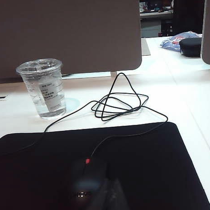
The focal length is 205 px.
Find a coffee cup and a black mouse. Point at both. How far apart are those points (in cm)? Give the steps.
Coffee cup: at (43, 88), depth ≈ 44.3 cm
Black mouse: at (86, 180), depth ≈ 26.3 cm
Offset across the image ≈ 18.8 cm
Depth offset = 44.3 - 26.3 = 18.0 cm
Total distance = √(offset across the image² + depth offset²) = √(18.8² + 18.0²) = 26.0 cm
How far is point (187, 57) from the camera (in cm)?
88.3
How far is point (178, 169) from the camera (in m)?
0.313
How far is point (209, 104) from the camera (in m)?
0.494
